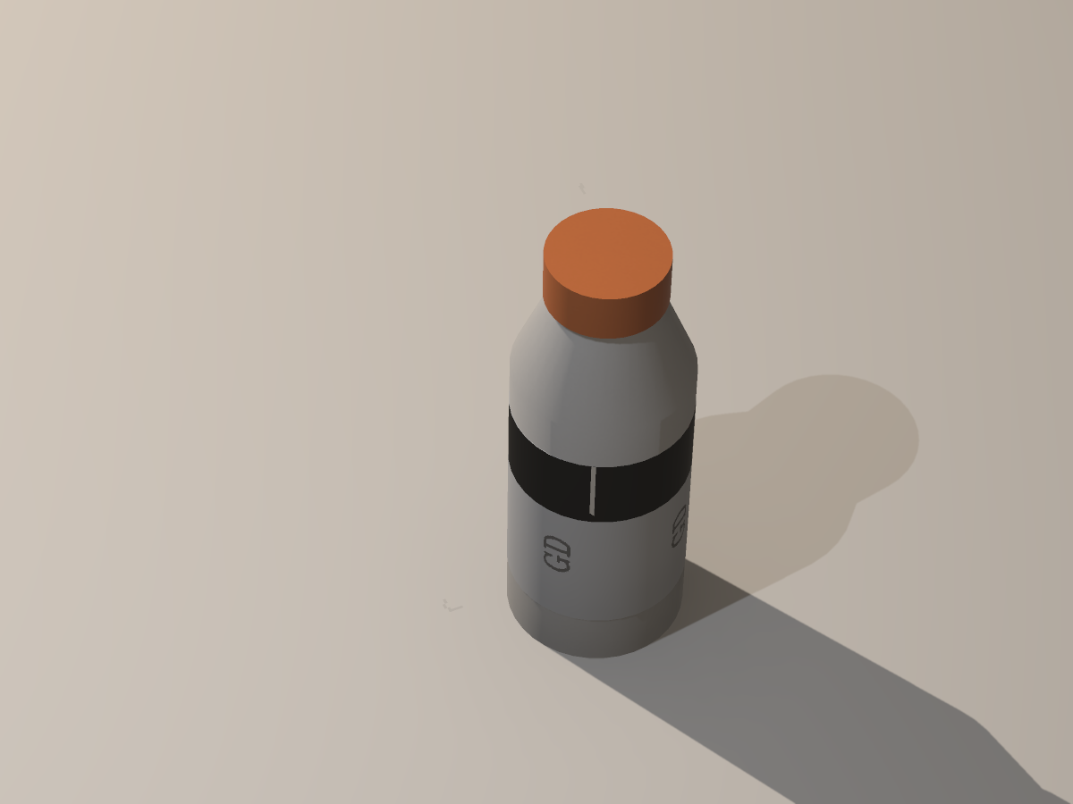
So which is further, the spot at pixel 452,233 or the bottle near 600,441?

The spot at pixel 452,233.

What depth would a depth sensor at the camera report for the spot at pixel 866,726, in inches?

Approximately 35.0 inches.

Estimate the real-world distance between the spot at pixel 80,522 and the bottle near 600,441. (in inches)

Approximately 6.4 inches.

